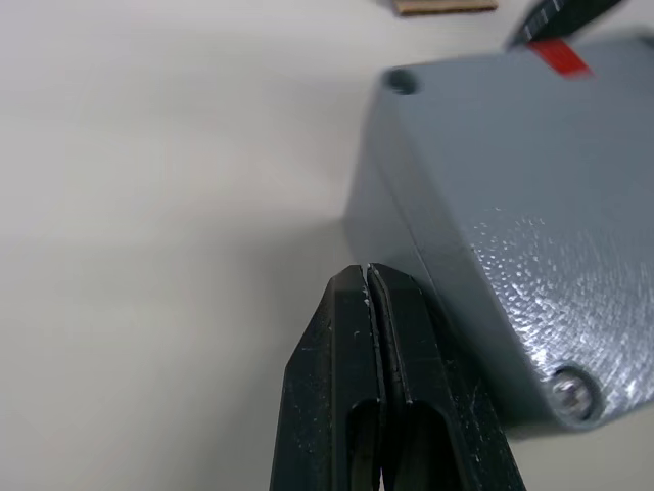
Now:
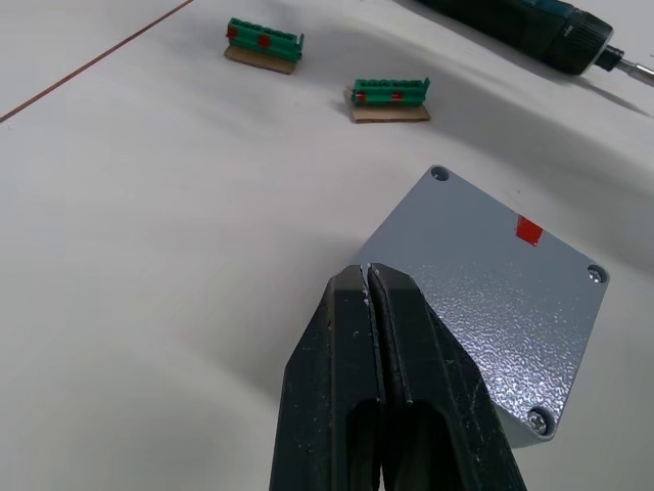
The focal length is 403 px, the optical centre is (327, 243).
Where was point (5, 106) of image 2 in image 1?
out of view
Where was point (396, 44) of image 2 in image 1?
out of view
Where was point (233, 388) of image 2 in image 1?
out of view
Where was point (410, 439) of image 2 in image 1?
on the gripper
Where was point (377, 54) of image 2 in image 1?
out of view
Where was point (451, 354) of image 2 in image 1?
on the gripper
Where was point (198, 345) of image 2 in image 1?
out of view
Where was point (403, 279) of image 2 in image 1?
on the gripper
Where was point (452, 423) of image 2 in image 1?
on the gripper
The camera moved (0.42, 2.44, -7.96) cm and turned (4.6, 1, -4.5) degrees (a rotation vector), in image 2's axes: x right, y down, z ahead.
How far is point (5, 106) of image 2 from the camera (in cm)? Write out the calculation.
In image 1: out of view, so can't triangulate
Depth by eye ≈ 17.7 cm
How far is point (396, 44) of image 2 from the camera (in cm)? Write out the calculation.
In image 1: out of view, so can't triangulate
Depth by eye ≈ 26.2 cm
